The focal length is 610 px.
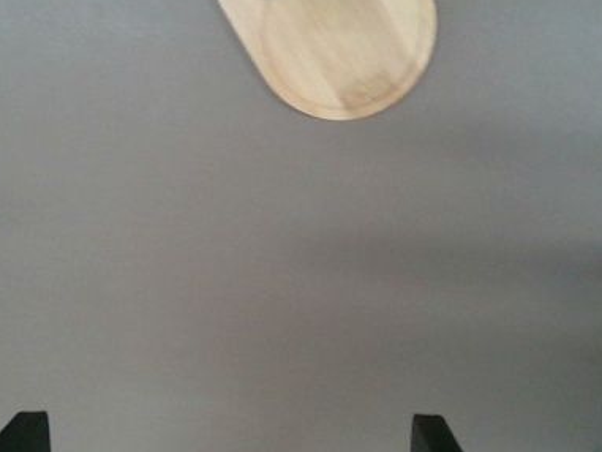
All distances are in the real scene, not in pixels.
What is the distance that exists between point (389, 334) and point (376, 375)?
0.04 metres

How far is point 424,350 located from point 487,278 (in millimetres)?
83

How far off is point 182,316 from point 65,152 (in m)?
0.17

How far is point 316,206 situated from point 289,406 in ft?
0.62

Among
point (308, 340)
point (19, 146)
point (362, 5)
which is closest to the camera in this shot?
point (362, 5)

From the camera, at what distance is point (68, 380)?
1.791 ft

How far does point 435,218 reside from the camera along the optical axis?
51.2 centimetres

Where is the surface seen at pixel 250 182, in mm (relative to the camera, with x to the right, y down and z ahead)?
(-42, -35, 499)

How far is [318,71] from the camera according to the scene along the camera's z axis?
467mm

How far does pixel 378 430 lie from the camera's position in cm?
56.7

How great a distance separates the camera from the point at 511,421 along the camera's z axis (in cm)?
56.7

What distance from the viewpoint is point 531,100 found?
487 millimetres

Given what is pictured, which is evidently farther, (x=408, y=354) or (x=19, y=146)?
(x=408, y=354)

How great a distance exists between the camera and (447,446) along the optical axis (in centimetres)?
13.4

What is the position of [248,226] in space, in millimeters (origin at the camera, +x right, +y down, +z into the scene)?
(-44, 1, 510)

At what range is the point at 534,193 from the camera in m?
0.51

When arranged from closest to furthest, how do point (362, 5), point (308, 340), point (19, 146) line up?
point (362, 5), point (19, 146), point (308, 340)

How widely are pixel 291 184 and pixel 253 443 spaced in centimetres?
24.8

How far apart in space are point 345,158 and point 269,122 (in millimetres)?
68

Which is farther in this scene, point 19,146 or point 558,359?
point 558,359

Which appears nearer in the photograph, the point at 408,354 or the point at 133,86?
the point at 133,86

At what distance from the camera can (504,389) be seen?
558 mm

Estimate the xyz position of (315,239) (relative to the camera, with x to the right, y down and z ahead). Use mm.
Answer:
(11, 11, 514)
